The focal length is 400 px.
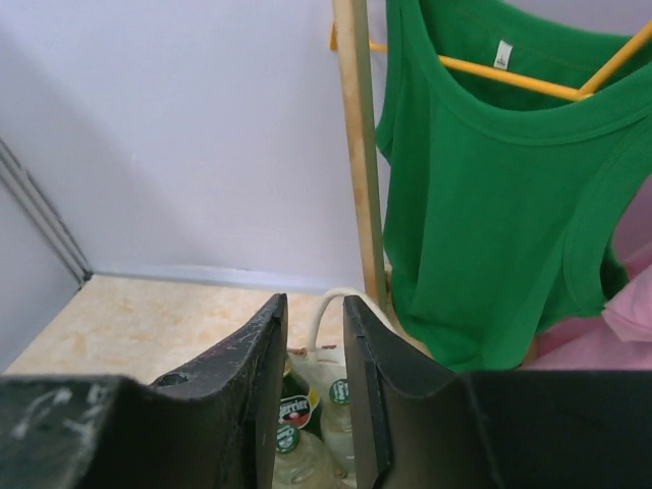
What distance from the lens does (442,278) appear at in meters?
0.47

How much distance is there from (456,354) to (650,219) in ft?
0.96

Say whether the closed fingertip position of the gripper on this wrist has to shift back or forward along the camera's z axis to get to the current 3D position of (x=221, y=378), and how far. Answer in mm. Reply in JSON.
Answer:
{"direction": "back", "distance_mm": 76}

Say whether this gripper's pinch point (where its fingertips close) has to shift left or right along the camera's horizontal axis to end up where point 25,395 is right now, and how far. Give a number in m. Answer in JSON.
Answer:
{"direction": "left", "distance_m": 0.021}

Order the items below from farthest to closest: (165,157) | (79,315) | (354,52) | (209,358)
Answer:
(79,315) → (165,157) → (354,52) → (209,358)

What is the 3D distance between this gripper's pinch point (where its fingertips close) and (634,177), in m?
0.20

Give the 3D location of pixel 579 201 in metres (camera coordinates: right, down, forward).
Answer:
(0.160, -0.030, 0.250)

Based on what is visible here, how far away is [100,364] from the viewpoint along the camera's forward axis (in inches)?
25.52

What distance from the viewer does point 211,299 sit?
0.73 meters

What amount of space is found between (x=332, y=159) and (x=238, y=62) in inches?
6.94

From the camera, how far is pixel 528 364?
41.7 centimetres

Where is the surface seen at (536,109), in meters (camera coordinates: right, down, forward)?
(0.145, -0.095, 0.273)

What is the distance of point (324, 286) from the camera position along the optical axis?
71.8 cm

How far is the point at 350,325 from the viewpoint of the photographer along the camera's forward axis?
0.362 feet

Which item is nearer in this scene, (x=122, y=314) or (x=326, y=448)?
(x=326, y=448)

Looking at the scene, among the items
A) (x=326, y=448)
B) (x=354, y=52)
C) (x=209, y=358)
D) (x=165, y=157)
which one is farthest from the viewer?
(x=165, y=157)

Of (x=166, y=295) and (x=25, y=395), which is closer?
(x=25, y=395)

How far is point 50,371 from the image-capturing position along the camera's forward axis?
648 millimetres

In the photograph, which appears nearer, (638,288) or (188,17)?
(638,288)

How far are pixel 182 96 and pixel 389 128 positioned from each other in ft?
1.03

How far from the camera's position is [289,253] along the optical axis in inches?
27.93

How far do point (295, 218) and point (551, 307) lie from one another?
418mm

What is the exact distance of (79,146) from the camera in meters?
0.67

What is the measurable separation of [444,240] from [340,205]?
8.85 inches

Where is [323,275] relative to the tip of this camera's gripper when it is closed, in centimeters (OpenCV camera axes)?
(-0.1, 3.0, 57.4)

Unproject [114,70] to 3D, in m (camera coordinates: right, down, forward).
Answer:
(-0.301, -0.252, 0.562)

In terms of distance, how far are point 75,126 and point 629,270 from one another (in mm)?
755
